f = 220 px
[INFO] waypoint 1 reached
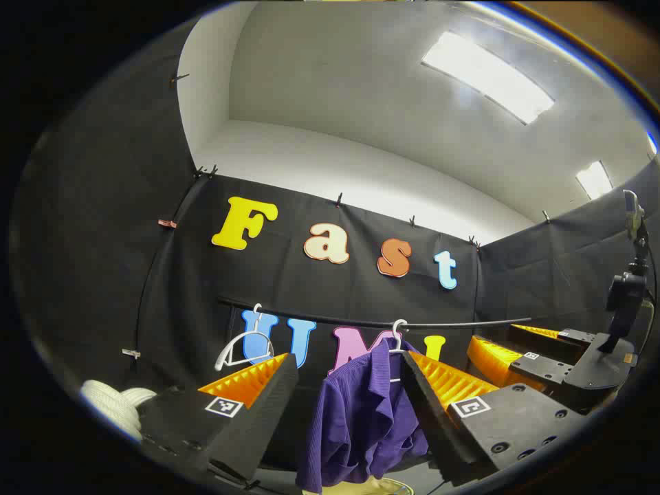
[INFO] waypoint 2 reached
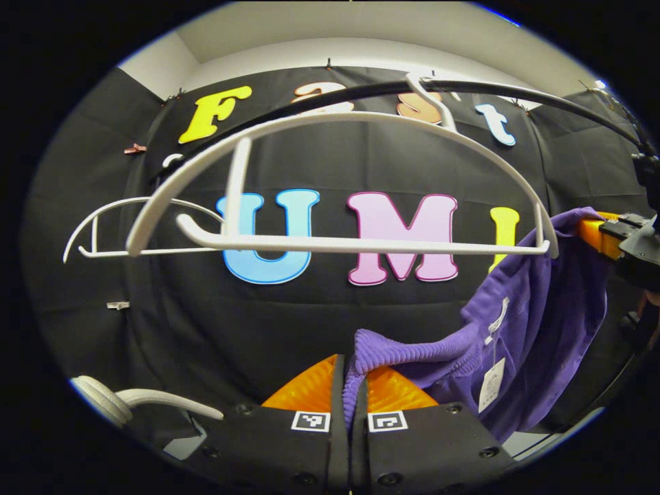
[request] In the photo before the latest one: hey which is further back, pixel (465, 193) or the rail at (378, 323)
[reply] pixel (465, 193)
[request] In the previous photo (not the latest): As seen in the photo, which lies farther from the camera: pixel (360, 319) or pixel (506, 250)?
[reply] pixel (506, 250)
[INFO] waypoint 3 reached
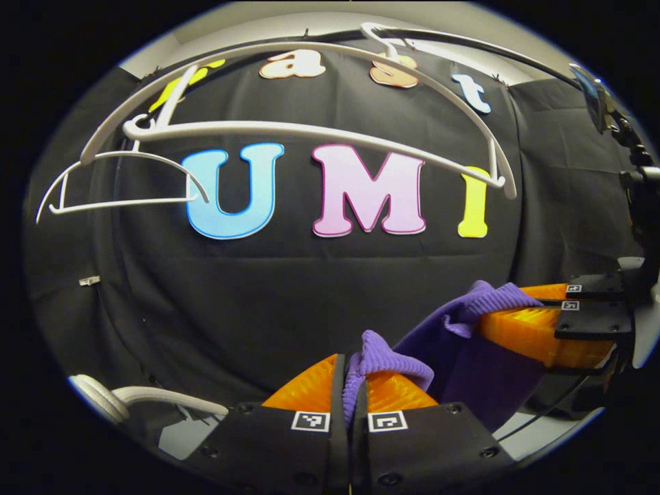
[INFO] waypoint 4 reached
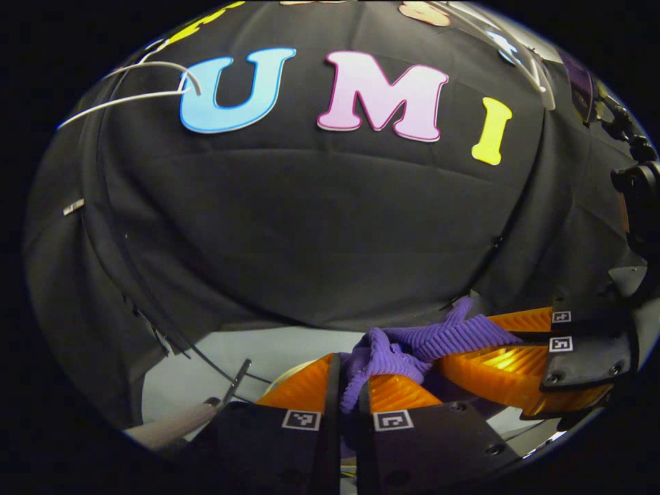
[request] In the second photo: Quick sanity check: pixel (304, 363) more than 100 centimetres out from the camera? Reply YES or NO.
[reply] NO
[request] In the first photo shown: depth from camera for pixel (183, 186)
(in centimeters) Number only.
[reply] 94.9
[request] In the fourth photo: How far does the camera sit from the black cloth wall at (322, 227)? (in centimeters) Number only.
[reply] 55.1
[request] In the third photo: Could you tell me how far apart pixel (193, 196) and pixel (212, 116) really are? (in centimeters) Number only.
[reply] 30.7
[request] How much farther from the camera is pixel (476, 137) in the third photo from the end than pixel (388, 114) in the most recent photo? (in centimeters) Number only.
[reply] 19.1
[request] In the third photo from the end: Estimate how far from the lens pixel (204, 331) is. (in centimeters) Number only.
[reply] 55.8
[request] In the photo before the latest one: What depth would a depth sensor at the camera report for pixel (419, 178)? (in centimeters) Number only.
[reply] 52.8
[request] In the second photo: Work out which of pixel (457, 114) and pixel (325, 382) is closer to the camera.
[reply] pixel (325, 382)
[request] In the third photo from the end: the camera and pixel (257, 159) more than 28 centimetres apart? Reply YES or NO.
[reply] YES
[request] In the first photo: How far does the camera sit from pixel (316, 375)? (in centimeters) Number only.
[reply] 75.9
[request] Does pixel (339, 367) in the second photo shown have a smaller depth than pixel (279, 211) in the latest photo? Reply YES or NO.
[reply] YES
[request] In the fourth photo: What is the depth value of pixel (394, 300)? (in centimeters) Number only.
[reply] 75.3
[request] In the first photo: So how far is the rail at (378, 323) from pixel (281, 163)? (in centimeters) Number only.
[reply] 167.4
